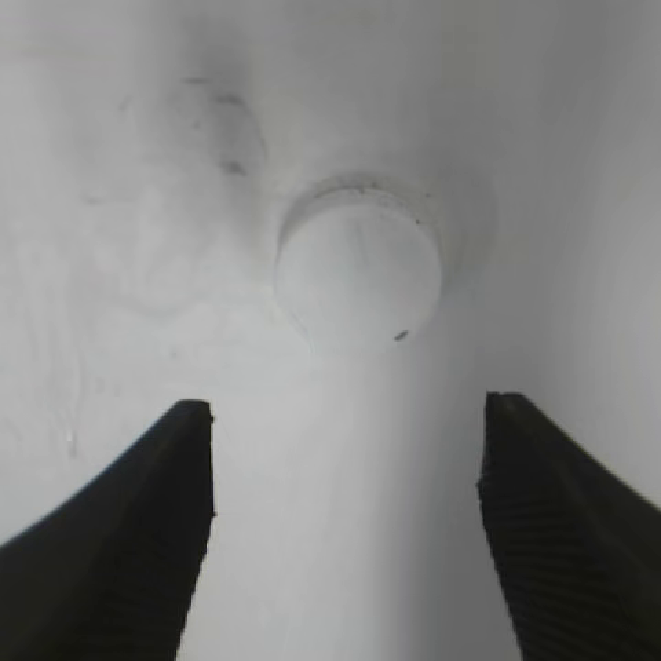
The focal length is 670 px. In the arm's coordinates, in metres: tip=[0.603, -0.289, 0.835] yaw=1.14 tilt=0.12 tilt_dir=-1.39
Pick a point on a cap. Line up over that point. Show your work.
Cap: at (357, 269)
Going straight down, the gripper lands at: (365, 313)
Error right in the picture ≈ -0.002 m
Error up in the picture ≈ 0.011 m
Picture right, in the arm's axes = (cos(yaw), sin(yaw)) = (cos(1.14), sin(1.14)) = (0.418, 0.909)
Picture up, in the arm's axes = (-sin(yaw), cos(yaw)) = (-0.909, 0.418)
Move = error right * picture right + error up * picture up = -0.002 * (0.418, 0.909) + 0.011 * (-0.909, 0.418) = (-0.011, 0.003) m
New position = tip + move = (0.603, -0.289) + (-0.011, 0.003) = (0.592, -0.286) m
Distance to move = sqrt((-0.011)^2 + 0.003^2) = 0.011 m
Lined up before the move (within 0.02 m)? 0.011 < 0.02, so yes
